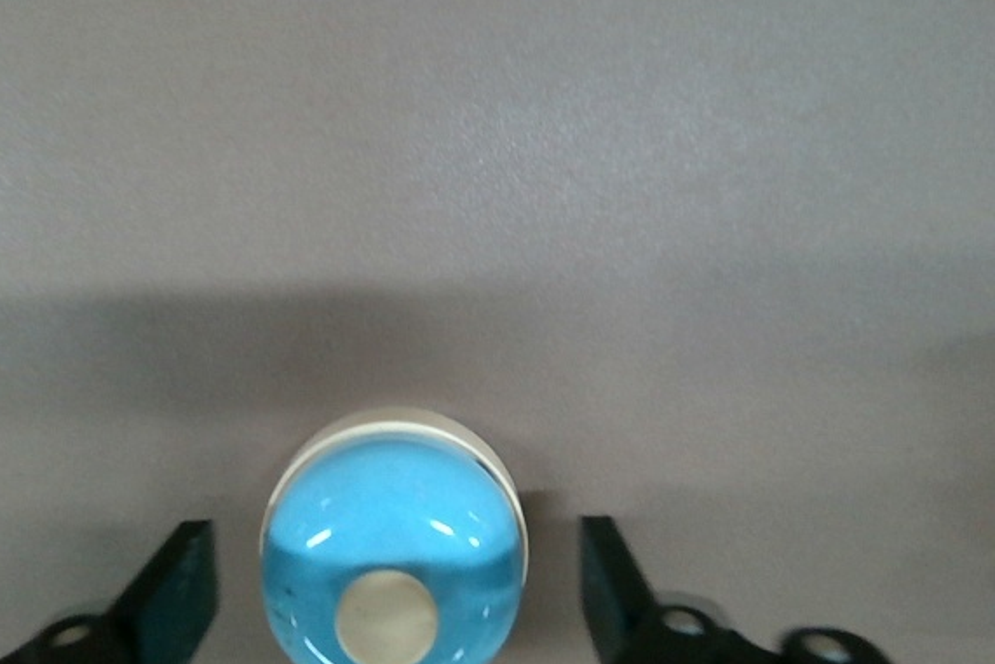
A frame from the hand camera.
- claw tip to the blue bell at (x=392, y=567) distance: 3.3 cm.
